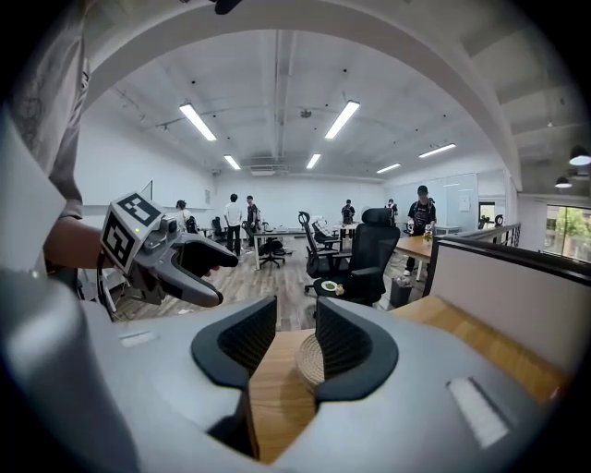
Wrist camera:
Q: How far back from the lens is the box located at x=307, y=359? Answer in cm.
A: Around 24 centimeters.
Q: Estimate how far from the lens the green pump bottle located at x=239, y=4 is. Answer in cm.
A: This image doesn't seem to have a green pump bottle in it.
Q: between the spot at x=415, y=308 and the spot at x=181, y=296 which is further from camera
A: The spot at x=415, y=308 is deeper.
